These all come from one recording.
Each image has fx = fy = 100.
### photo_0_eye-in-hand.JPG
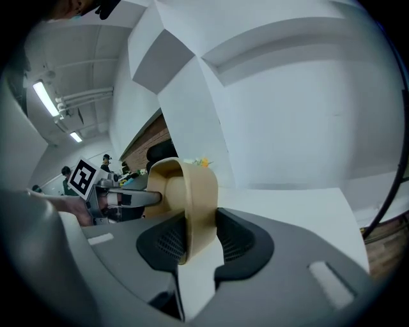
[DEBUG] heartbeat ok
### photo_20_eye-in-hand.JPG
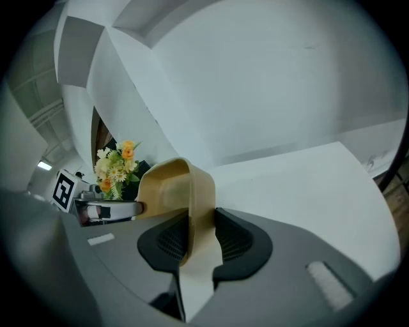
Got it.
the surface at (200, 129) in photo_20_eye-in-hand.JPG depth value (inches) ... 17.3
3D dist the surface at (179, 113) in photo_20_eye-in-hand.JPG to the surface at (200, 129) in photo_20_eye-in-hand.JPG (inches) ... 5.0
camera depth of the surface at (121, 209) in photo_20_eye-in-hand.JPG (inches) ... 4.5
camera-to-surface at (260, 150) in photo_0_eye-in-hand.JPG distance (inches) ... 20.5
